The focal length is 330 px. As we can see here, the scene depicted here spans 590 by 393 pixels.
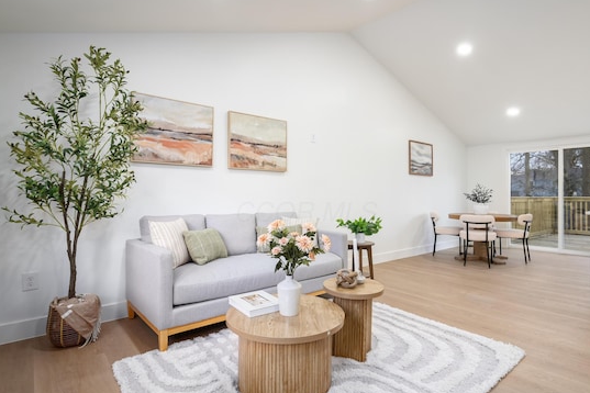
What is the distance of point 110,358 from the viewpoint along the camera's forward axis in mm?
2166

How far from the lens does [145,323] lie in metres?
2.73

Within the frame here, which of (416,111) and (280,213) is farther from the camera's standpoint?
(416,111)

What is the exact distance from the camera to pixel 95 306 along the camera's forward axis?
7.92ft

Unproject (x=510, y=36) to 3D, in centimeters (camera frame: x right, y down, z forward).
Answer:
(267, -197, 408)

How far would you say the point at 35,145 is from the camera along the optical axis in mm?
2253

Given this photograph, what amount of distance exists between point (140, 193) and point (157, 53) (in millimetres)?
1317

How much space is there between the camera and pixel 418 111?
229 inches

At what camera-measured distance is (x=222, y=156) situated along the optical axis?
139 inches

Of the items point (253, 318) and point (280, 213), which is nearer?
point (253, 318)

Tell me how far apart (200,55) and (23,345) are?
2876mm

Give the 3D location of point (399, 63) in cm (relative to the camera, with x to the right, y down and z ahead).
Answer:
(162, -205, 513)

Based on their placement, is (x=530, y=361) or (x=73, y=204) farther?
(x=73, y=204)

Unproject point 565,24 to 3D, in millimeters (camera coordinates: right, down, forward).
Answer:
(3072, -1946, 3722)

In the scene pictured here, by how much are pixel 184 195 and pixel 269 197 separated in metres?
1.01

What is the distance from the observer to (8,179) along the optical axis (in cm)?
250

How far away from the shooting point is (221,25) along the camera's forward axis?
3.37 m

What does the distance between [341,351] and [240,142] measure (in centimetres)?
240

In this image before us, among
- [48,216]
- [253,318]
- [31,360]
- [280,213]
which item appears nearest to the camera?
[253,318]

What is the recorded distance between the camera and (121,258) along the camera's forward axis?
291 cm

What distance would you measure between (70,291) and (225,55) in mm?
2636

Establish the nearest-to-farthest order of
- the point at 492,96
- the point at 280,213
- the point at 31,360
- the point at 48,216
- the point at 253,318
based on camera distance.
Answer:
the point at 253,318
the point at 31,360
the point at 48,216
the point at 280,213
the point at 492,96

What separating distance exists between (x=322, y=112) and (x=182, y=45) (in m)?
1.89
